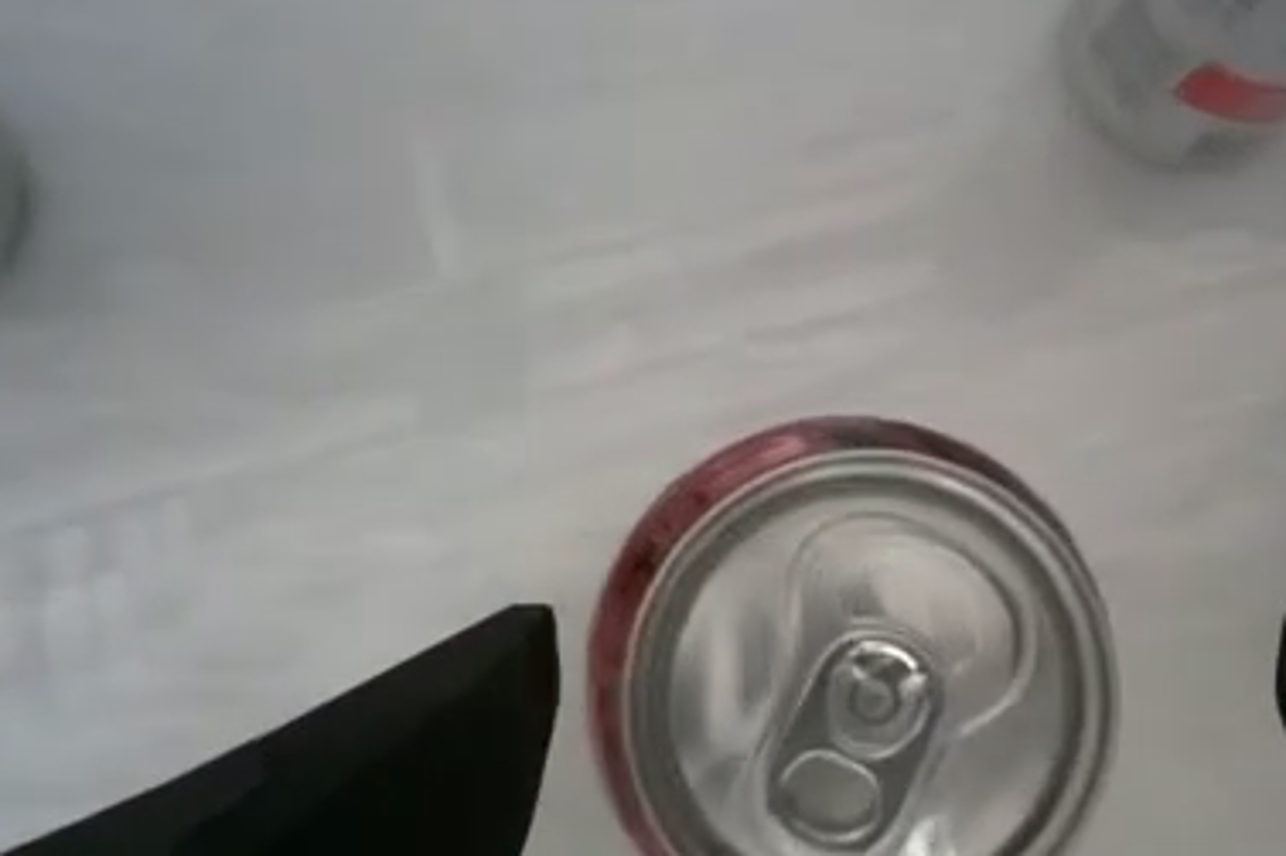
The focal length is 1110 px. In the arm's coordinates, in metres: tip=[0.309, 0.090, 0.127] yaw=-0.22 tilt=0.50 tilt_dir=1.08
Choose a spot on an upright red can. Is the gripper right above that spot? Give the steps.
Upright red can: at (861, 683)
Spot straight below the gripper: (895, 646)
Error right in the image ≈ -0.003 m
Error up in the image ≈ -0.004 m
Image right, in the arm's axes = (cos(yaw), sin(yaw)) = (cos(-0.22), sin(-0.22)) = (0.976, -0.218)
Image up, in the arm's axes = (-sin(yaw), cos(yaw)) = (0.218, 0.976)
Move = error right · image right + error up · image up = -0.003 · (0.976, -0.218) + (-0.004) · (0.218, 0.976) = (-0.004, -0.003) m
New position = tip + move = (0.309, 0.090) + (-0.004, -0.003) = (0.305, 0.087) m
Length of the move = √((-0.004)² + (-0.003)²) = 0.005 m
Lined up (within 0.02 m)? 0.005 < 0.02, so yes
